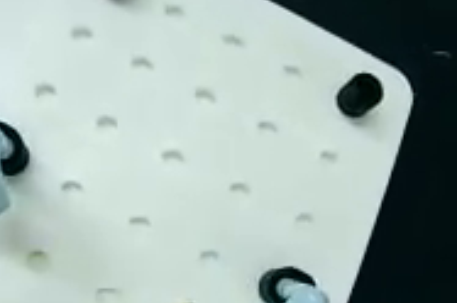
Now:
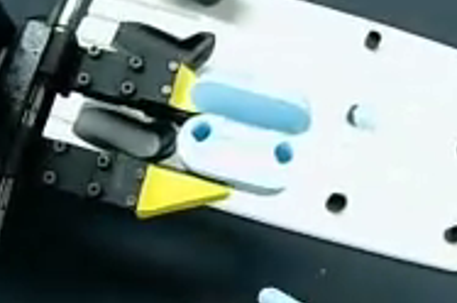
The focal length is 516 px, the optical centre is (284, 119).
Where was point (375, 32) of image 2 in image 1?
out of view
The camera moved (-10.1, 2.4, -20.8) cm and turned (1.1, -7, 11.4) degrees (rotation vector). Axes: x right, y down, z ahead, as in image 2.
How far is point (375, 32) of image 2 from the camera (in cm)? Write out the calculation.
Same point in image 1: out of view, so can't triangulate
Estimated depth: about 35.1 cm
